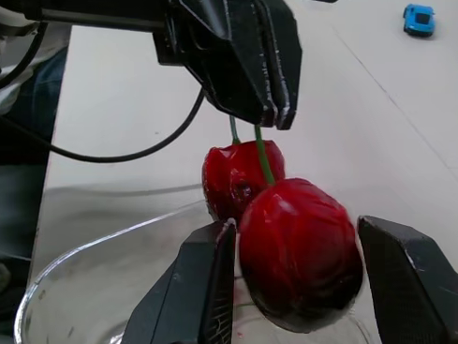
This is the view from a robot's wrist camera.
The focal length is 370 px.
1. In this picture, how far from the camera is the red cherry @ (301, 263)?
The red cherry @ (301, 263) sits about 7.5 cm away.
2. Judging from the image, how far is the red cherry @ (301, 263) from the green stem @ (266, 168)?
3.9 cm or so.
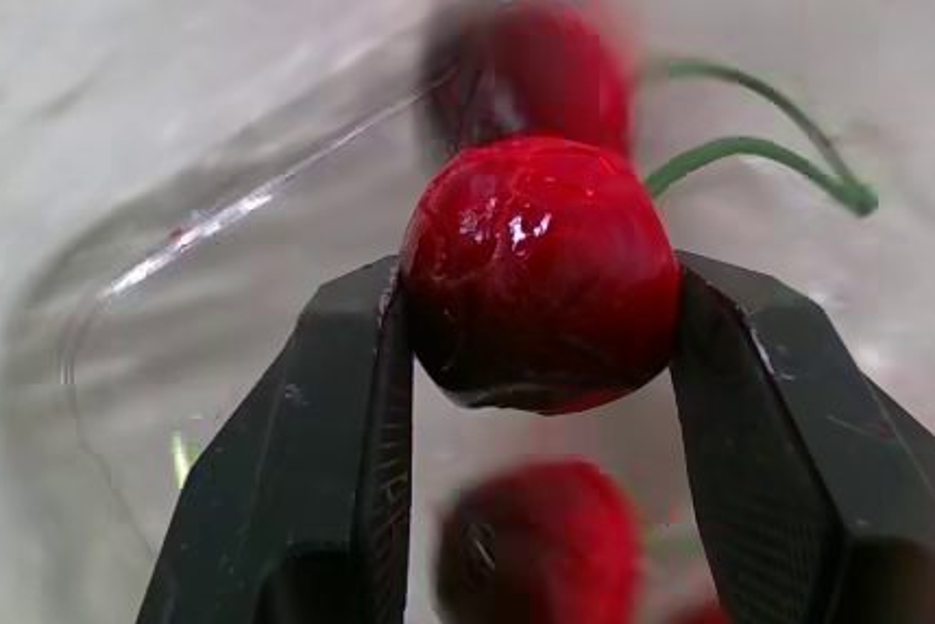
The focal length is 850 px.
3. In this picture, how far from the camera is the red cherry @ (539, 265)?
The red cherry @ (539, 265) sits about 8.3 cm away.
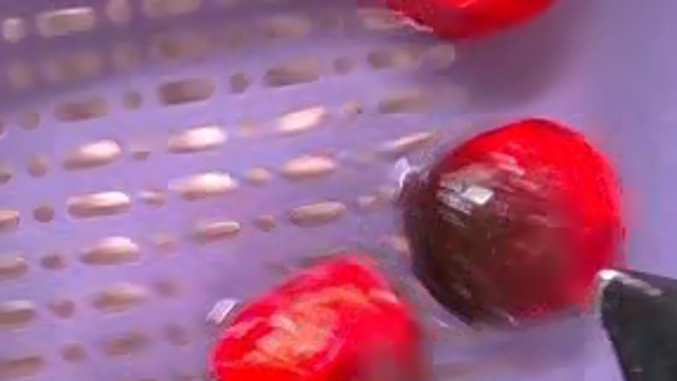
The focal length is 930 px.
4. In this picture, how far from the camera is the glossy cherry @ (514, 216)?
The glossy cherry @ (514, 216) sits about 13.5 cm away.
